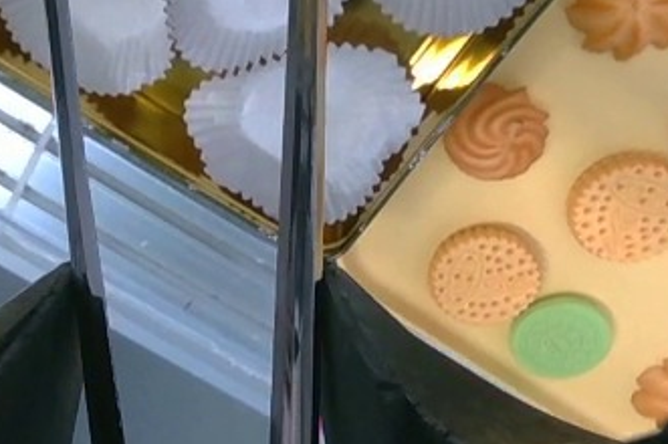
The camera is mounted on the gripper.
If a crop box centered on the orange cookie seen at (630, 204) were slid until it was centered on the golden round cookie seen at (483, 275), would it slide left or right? left
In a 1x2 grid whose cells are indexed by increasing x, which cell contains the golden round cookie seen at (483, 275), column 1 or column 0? column 1
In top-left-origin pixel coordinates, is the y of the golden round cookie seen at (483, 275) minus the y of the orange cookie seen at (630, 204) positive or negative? positive
